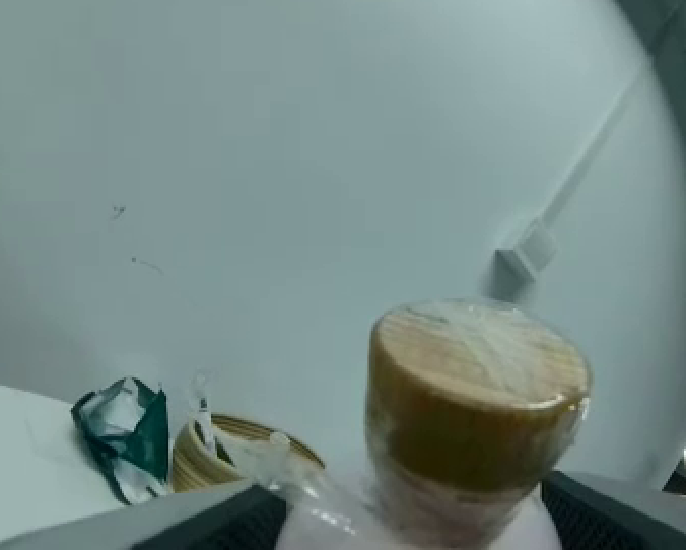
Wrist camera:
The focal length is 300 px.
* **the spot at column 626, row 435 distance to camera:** 66.6 cm.
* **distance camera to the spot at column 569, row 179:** 52.0 cm.
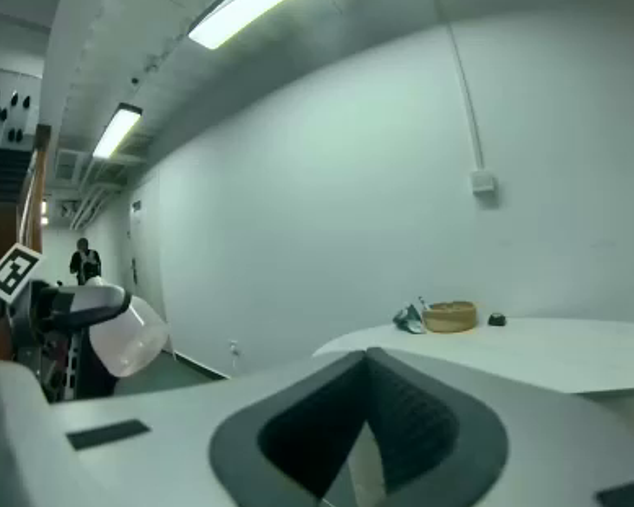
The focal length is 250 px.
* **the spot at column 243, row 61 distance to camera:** 164.0 cm.
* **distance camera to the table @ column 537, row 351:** 53.9 cm.
